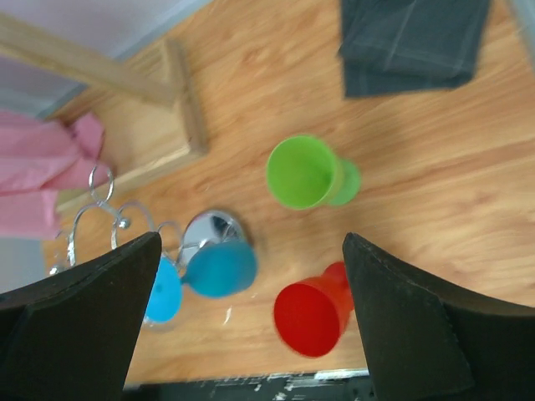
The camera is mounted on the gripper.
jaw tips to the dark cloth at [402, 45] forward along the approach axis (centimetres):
35.6
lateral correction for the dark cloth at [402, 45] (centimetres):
right 19.1
